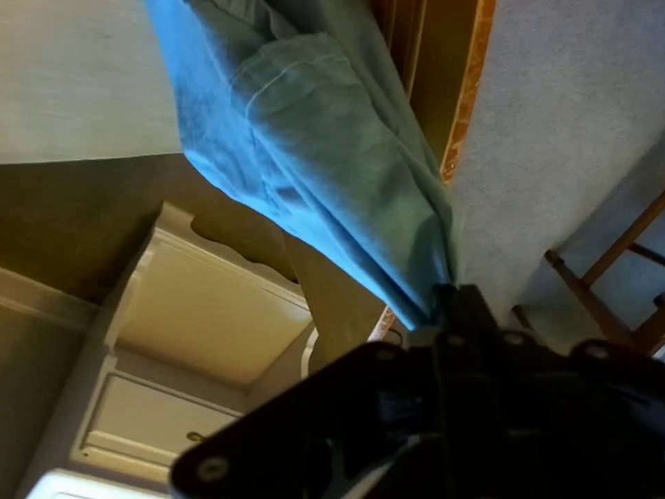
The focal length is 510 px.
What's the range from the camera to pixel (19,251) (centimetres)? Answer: I'd say 120.1 cm.
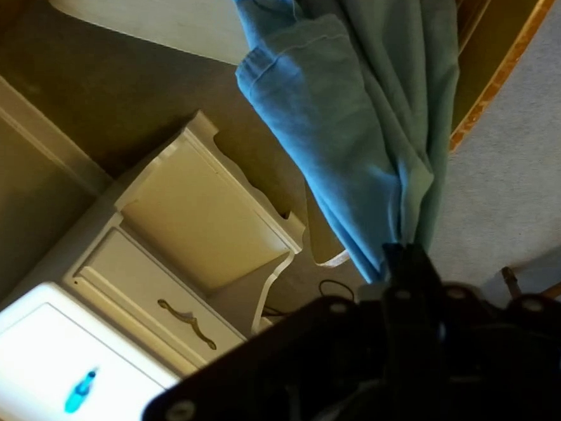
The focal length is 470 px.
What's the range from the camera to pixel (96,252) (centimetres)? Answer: I'd say 78.9 cm.
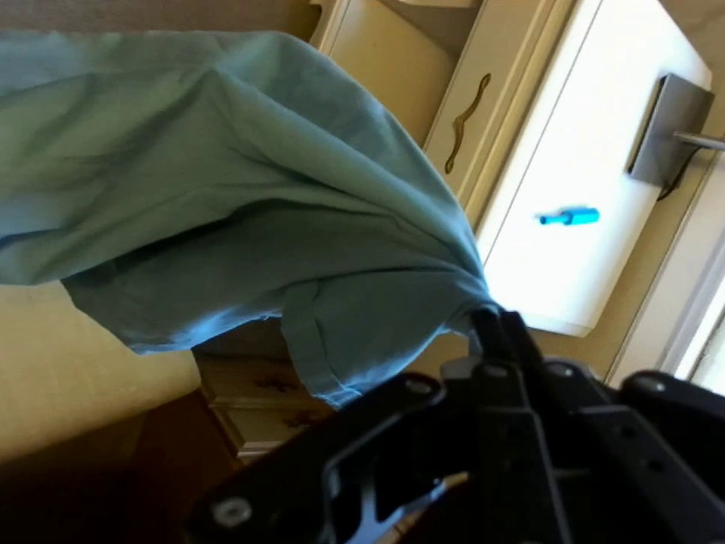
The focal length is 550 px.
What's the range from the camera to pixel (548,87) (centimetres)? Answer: I'd say 65.6 cm.
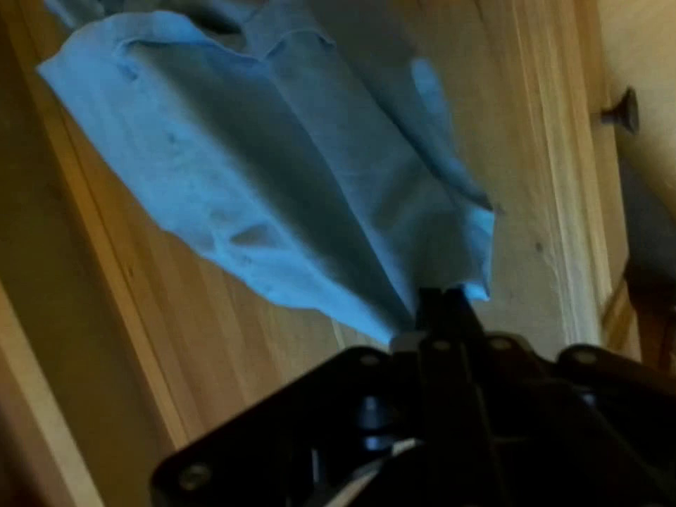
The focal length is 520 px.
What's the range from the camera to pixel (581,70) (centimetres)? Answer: I'd say 29.6 cm.
